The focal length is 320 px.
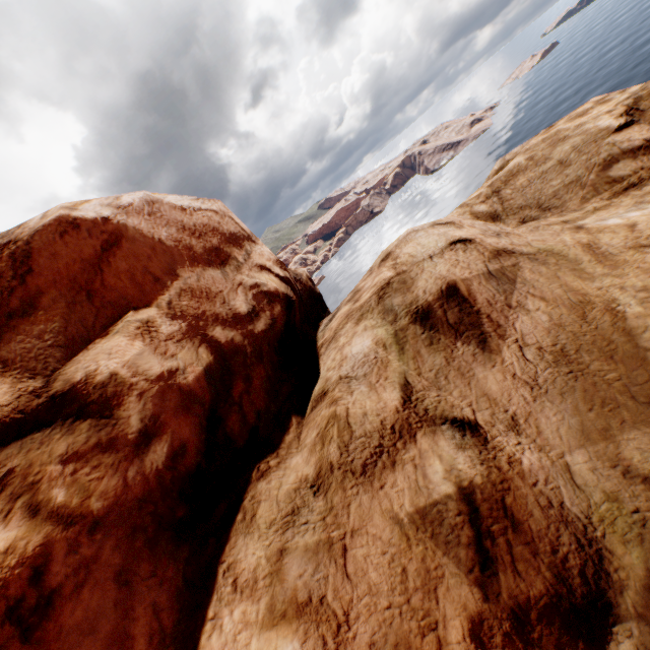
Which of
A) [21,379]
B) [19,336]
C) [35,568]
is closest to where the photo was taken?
[35,568]

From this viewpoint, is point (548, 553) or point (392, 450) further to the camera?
point (392, 450)

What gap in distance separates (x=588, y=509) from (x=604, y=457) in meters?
0.41

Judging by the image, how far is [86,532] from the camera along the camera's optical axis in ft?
7.03

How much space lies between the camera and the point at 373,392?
3492 mm

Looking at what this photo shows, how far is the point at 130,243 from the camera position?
12.4 feet

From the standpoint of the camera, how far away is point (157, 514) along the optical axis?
93.9 inches

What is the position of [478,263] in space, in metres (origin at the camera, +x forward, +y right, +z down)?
(3.96, 1.87, -0.75)

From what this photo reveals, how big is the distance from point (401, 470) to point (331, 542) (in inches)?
32.1

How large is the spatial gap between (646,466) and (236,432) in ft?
10.9

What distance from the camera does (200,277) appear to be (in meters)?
4.05

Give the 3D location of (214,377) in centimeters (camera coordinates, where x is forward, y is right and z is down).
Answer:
(332, -113, 53)

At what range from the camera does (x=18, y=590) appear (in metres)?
1.90

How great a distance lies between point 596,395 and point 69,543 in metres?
4.03

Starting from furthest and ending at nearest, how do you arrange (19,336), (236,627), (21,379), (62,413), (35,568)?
(19,336), (21,379), (62,413), (236,627), (35,568)

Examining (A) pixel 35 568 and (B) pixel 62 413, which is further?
(B) pixel 62 413

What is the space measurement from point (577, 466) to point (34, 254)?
18.1ft

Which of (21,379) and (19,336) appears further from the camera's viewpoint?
(19,336)

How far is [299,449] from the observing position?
11.2 feet

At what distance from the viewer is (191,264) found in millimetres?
4098

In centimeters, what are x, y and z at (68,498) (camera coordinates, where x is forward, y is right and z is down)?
(219, -173, 117)

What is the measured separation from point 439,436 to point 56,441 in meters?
3.07

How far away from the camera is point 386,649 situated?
82.5 inches
